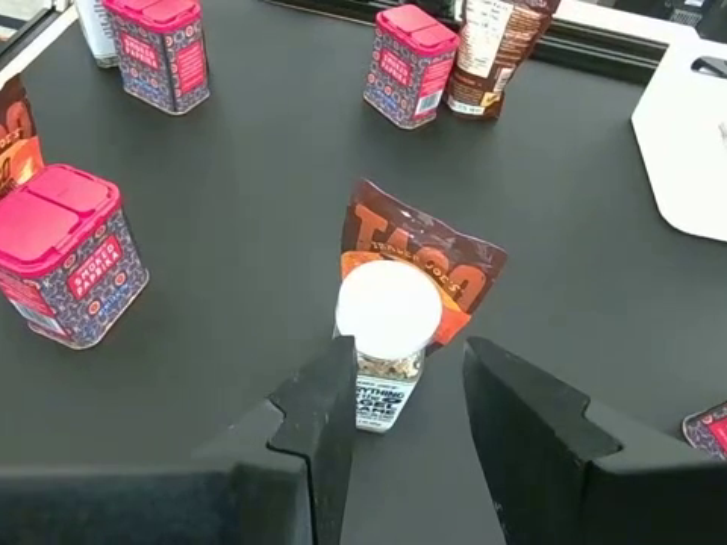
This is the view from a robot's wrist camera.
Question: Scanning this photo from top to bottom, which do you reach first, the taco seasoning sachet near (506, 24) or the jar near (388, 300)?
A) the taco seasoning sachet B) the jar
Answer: A

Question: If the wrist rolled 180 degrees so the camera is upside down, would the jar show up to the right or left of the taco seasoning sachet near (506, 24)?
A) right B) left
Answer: A

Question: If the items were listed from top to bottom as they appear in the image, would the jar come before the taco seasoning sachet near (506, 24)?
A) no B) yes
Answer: A

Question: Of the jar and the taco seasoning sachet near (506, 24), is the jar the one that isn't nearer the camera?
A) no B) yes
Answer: A

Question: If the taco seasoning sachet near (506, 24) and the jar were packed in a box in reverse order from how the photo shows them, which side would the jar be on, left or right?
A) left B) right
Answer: B

